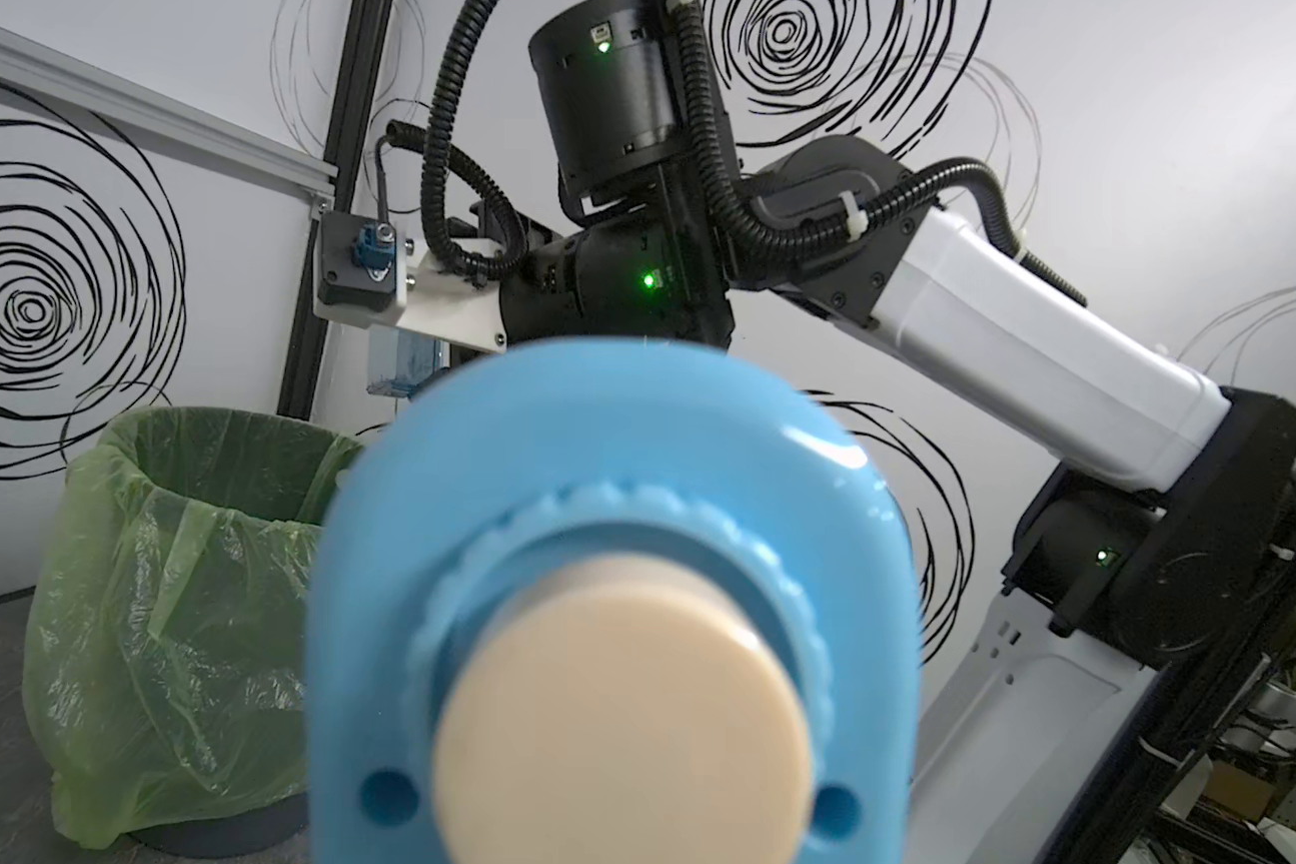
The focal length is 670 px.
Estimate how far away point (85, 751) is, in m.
0.349
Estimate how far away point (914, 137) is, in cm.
62.6
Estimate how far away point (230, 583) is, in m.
0.351
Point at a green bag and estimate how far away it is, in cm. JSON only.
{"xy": [169, 599], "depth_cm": 34.2}
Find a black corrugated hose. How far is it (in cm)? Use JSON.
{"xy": [816, 236], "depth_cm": 27.8}
